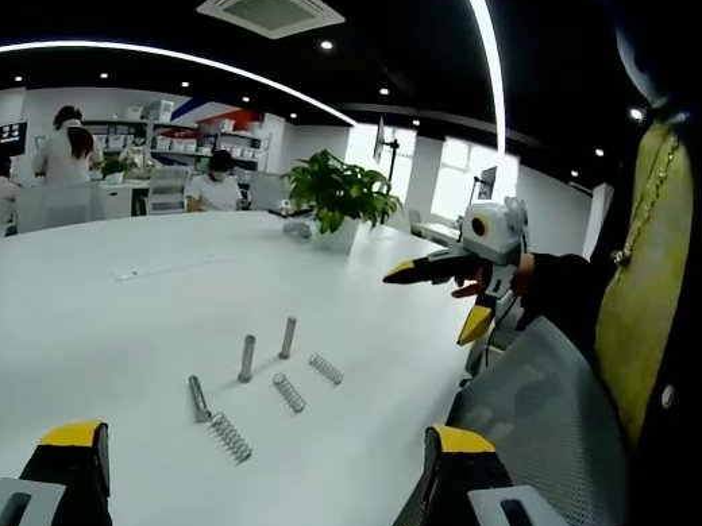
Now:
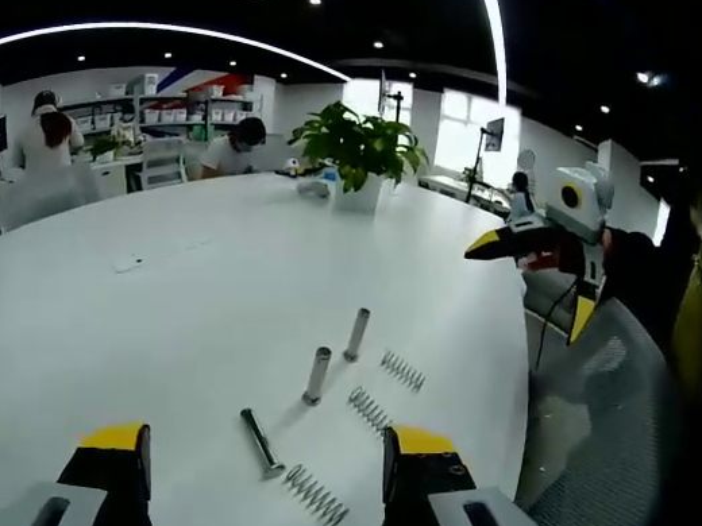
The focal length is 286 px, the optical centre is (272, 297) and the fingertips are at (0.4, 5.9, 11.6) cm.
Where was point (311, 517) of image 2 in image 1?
[224, 452]
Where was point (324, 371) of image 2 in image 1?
[251, 355]
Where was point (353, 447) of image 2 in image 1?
[268, 413]
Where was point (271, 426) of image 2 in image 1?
[208, 390]
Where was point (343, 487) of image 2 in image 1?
[256, 440]
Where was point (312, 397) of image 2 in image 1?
[244, 376]
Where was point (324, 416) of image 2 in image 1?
[251, 391]
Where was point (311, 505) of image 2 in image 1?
[226, 444]
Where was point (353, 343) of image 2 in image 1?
[285, 345]
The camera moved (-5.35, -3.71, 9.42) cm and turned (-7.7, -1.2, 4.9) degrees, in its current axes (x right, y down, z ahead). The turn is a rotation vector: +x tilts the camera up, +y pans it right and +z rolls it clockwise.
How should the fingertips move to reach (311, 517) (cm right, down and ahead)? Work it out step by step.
In image 1: (224, 452)
Lens distortion: too large to triangulate
Depth by eye ~ 15.0 cm
Right of the camera ~ 2.6 cm
Down from the camera ~ 14.9 cm
Offset = (right, down, depth) - fingertips = (2.6, 14.9, 15.0) - (0.4, 5.9, 11.6) = (2.2, 9.0, 3.4) cm
Between the fingers? no
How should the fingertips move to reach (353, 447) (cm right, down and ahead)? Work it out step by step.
In image 1: (268, 413)
Lens distortion: too large to triangulate
Depth by eye ~ 19.9 cm
Right of the camera ~ 6.4 cm
Down from the camera ~ 11.9 cm
Offset = (right, down, depth) - fingertips = (6.4, 11.9, 19.9) - (0.4, 5.9, 11.6) = (6.0, 6.0, 8.3) cm
Between the fingers? no
